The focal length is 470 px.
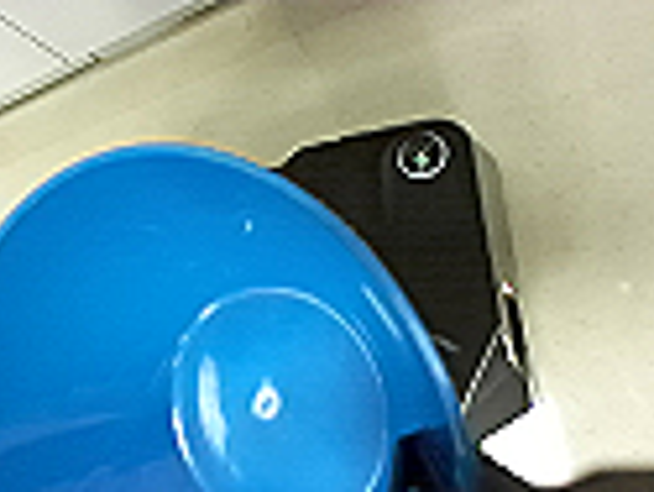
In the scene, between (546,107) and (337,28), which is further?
(337,28)

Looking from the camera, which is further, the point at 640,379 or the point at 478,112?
the point at 478,112

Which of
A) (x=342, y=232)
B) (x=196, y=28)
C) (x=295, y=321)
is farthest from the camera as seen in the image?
(x=196, y=28)

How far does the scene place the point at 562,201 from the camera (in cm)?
71.3

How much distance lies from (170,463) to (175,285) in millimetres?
68

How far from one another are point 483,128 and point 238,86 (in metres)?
0.536

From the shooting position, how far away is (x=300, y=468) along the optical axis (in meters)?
0.166

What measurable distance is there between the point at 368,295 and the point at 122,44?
1.288m

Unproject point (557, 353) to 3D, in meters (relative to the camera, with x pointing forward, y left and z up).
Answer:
(0.670, -0.337, -0.157)

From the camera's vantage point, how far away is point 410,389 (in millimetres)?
132

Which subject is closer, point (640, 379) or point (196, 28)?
point (640, 379)

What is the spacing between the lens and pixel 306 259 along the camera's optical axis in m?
0.155

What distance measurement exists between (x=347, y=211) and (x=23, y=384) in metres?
0.387

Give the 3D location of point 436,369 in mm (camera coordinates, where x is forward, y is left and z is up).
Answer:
(118, -28, -31)

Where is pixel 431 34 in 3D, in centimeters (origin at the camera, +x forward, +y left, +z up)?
(87.3, -19.7, 39.8)

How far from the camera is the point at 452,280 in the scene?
447mm

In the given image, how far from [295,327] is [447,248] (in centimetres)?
31.8

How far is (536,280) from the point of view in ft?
2.305

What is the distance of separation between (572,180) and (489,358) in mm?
437

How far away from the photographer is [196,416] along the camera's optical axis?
0.613 ft

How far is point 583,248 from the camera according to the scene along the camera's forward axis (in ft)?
2.254

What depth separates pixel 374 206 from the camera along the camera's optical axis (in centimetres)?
51.1

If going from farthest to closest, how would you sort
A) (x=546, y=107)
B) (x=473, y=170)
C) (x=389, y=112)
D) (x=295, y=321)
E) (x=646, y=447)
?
(x=389, y=112)
(x=546, y=107)
(x=646, y=447)
(x=473, y=170)
(x=295, y=321)
